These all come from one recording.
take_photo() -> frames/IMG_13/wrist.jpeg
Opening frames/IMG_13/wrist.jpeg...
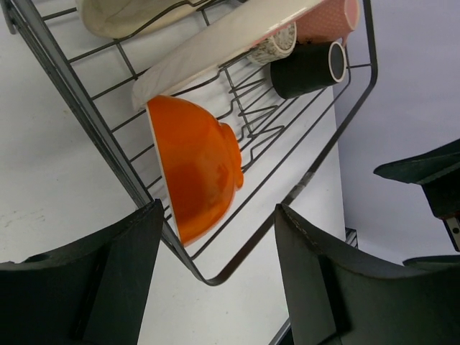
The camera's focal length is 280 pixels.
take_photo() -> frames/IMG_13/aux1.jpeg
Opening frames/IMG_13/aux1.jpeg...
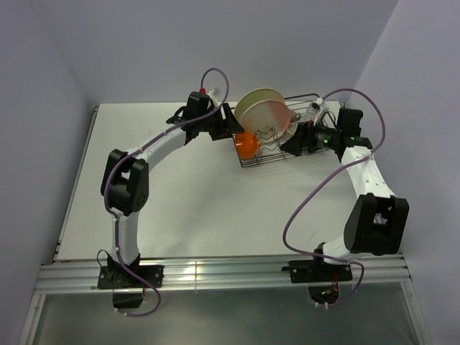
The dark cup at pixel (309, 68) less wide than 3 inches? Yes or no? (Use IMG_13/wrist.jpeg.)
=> yes
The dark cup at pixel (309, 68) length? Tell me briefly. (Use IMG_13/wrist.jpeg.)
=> Looks like 3.8 inches.
